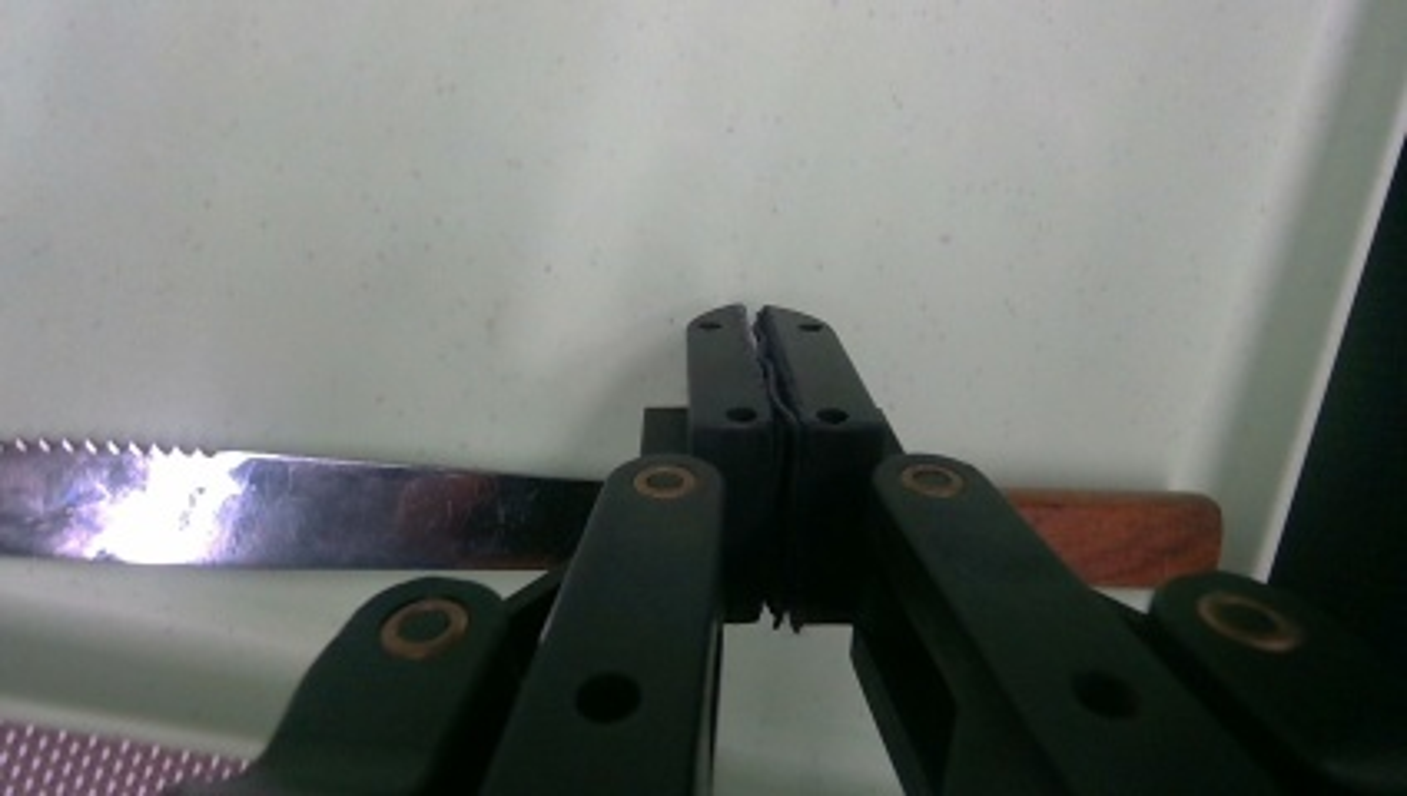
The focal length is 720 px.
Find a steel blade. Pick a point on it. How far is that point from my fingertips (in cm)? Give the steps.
Where the fingertips would meet: at (735, 367), depth ≈ 10.8 cm
Steel blade: at (134, 505), depth ≈ 9.2 cm
Ahead = object depth - fingertip depth = 9.2 - 10.8 = -1.6 cm
Right of the fingertips ≈ -7.8 cm
Down from the fingertips ≈ 1.9 cm
Total distance = √(ahead² + right² + down²) = √((-1.6)² + (-7.8)² + 1.9²) = 8.2 cm
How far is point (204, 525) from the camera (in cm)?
9.4
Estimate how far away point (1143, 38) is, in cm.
12.2
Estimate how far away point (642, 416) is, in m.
0.106
